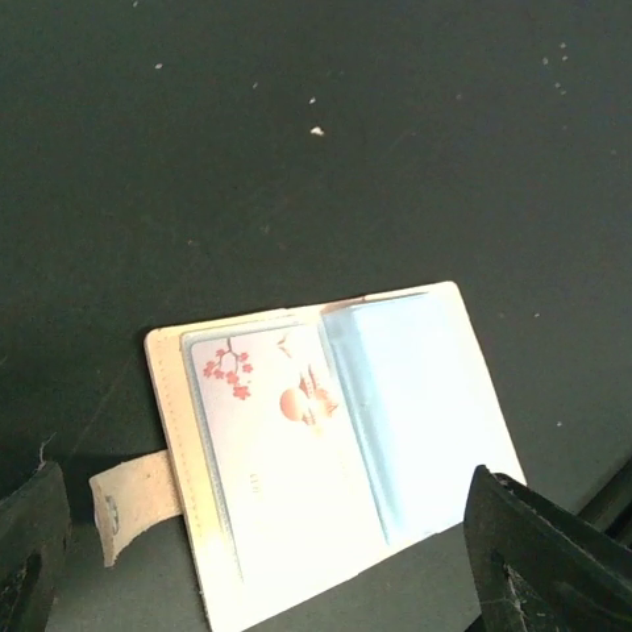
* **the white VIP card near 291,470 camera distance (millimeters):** 191
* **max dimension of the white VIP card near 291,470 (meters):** 0.091
